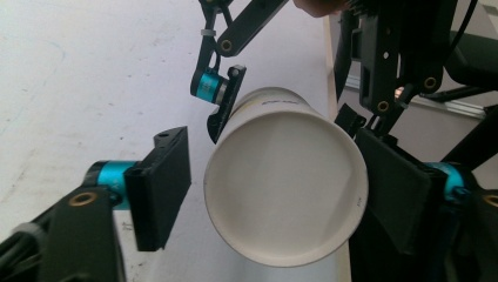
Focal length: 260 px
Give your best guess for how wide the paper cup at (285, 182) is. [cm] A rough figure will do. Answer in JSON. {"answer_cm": 5}
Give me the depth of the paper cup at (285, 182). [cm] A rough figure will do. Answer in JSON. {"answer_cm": 8}
